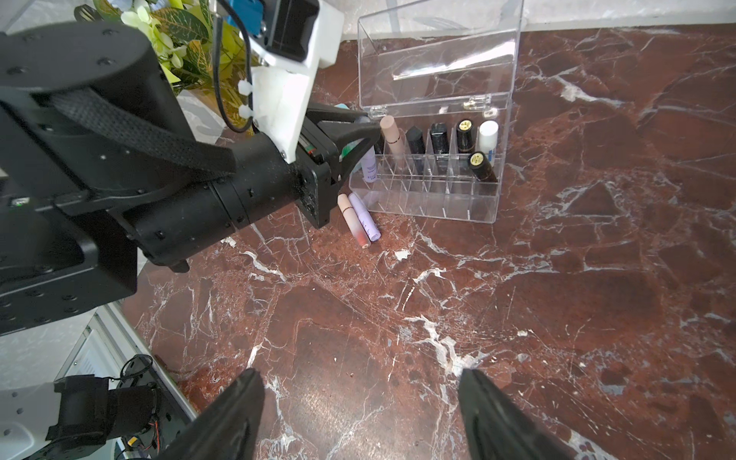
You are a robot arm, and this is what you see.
How far is the surface at [270, 308] from me, looking through this camera?
A) 41.4 cm
B) 25.6 cm
A)

Camera-to-surface at [550, 299] range?
A) 6.2 cm
B) 16.8 cm
C) 10.2 cm
D) 27.6 cm
D)

Give me the range from the camera to the surface at [64, 417].
A) 64.4 cm
B) 16.3 cm
C) 32.4 cm
C)

